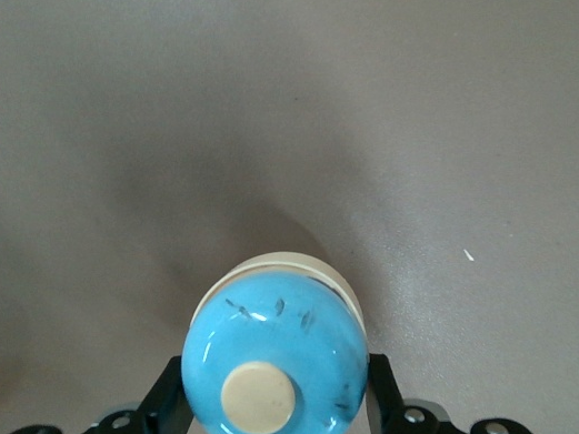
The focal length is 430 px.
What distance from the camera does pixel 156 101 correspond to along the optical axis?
0.628 feet

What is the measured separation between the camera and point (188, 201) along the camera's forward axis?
19.3 centimetres

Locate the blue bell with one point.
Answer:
(275, 375)

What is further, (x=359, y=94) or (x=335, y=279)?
(x=359, y=94)

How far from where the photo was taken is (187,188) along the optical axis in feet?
0.631

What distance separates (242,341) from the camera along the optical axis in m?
0.121

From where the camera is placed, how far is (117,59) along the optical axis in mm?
192

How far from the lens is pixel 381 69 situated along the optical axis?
18.6 centimetres

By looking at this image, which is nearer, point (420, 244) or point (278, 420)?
point (278, 420)

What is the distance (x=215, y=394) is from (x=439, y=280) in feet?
0.367

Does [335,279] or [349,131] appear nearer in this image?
[335,279]

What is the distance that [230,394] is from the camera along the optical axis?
11.7 centimetres

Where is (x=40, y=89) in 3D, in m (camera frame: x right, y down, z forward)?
(-0.110, -0.057, 0.194)

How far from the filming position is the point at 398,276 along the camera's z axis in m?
0.189

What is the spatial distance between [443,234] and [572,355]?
0.081 metres

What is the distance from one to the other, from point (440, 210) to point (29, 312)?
0.191 m

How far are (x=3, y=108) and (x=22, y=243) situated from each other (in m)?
0.061

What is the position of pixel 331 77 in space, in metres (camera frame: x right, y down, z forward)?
(0.019, -0.061, 0.187)
